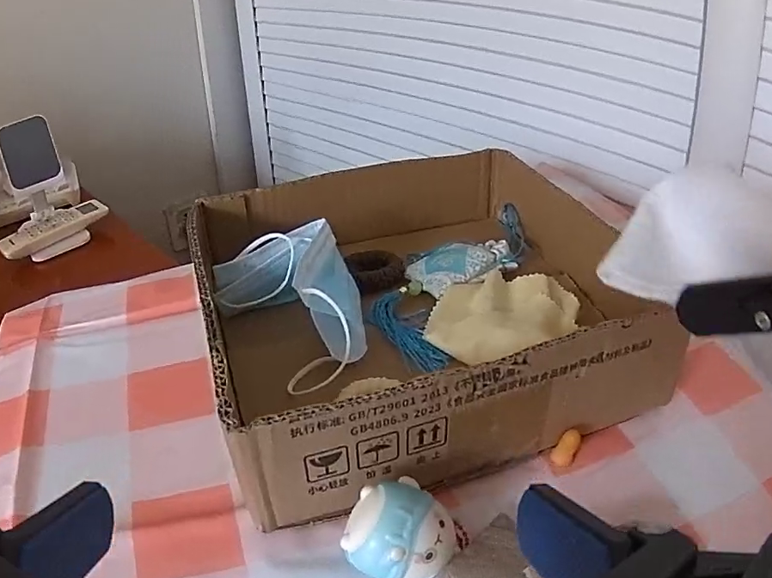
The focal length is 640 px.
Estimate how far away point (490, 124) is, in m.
0.674
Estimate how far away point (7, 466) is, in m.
0.352
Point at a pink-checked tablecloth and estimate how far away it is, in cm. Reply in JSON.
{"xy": [82, 380], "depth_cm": 41.5}
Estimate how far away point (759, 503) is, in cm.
27.7
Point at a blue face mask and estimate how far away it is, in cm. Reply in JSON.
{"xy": [297, 286], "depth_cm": 36.4}
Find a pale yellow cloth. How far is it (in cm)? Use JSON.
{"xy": [504, 312], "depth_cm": 39.1}
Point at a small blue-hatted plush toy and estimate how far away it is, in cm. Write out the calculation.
Location: (401, 535)
Endpoints: (365, 575), (432, 497)
Span in pixels = √((432 − 365)² + (575 − 497)²) = 103 px
Physical span ≈ 4.4 cm
Depth = focal length × physical span / span in pixels = 640 × 4.4 / 103 = 27.3 cm
